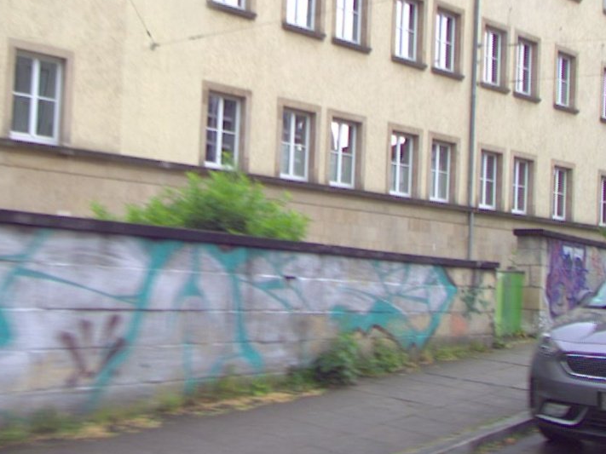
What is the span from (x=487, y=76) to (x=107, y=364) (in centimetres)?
2350

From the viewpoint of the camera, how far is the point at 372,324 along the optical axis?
920 centimetres

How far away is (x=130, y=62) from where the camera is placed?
18360mm

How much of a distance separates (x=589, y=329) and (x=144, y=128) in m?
13.5

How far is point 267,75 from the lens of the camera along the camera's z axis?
21242 millimetres

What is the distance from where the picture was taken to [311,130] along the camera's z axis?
22593 mm

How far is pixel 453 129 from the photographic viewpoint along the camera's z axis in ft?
87.0

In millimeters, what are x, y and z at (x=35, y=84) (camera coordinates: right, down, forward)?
(-5541, -2858, 16962)

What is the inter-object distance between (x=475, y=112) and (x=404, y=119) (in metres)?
3.33

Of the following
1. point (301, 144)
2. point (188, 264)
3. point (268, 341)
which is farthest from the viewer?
point (301, 144)

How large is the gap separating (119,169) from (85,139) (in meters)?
1.01

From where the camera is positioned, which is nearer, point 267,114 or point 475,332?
point 475,332

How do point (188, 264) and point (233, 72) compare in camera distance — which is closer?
point (188, 264)

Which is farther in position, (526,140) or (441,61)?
(526,140)

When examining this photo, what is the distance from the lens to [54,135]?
679 inches

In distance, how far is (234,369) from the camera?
7.31 metres

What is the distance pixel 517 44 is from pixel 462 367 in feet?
68.8

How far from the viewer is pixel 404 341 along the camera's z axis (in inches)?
384

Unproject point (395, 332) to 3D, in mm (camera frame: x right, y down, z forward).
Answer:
(983, 1123, 9630)

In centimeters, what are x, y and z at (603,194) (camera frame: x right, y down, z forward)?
(1054, -112, 3264)

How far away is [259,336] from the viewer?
7633mm

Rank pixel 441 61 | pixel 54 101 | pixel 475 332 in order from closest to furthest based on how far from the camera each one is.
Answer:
pixel 475 332 → pixel 54 101 → pixel 441 61

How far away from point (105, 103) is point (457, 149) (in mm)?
12537
